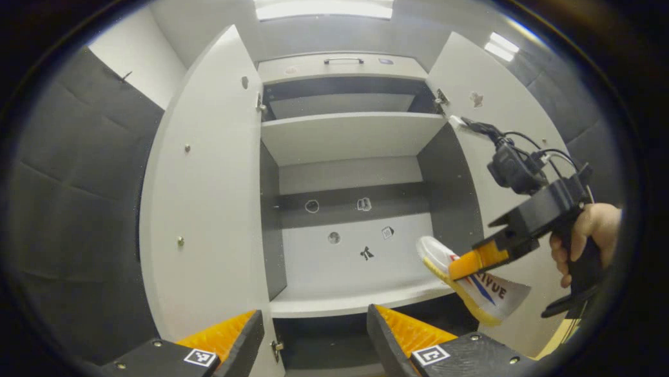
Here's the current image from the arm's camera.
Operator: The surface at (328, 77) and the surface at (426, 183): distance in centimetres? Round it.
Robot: 47 cm
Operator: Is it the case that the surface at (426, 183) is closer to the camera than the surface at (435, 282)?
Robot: No
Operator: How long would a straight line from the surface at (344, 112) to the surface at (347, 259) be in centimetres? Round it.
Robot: 53 cm
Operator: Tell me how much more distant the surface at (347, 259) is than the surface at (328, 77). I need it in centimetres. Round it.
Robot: 9 cm
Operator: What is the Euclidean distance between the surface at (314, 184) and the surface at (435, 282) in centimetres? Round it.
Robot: 47 cm
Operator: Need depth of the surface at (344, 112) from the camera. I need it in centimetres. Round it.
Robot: 65 cm
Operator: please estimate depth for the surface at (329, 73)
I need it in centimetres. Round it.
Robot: 46 cm
